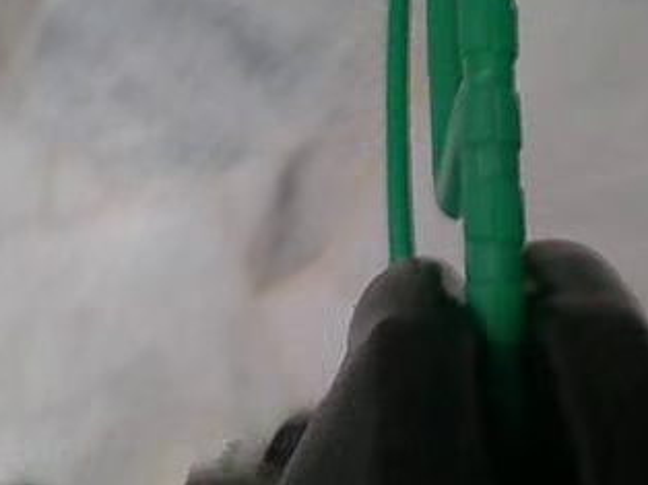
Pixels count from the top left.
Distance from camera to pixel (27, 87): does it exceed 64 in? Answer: no
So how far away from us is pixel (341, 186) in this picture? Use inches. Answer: 26.0 in
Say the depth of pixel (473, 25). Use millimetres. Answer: 81 mm
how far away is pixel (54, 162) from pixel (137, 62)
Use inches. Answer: 4.2 in
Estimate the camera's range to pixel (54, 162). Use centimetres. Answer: 69.7 cm
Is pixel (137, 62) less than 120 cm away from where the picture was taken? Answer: yes
